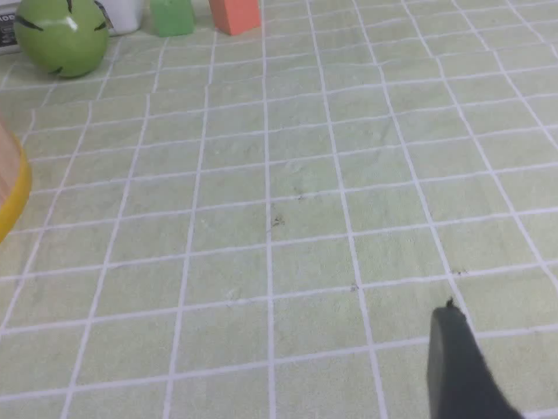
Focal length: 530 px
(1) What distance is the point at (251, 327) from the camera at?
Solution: About 27.1 cm.
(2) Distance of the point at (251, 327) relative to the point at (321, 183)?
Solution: About 11.8 cm.
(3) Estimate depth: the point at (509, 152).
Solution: About 34.4 cm.
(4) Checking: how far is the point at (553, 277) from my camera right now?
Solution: About 26.5 cm.
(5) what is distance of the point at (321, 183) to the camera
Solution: About 34.9 cm.
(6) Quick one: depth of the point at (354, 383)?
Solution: About 23.9 cm.
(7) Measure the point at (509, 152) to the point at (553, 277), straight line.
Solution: About 10.8 cm.
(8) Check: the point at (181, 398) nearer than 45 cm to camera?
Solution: Yep.
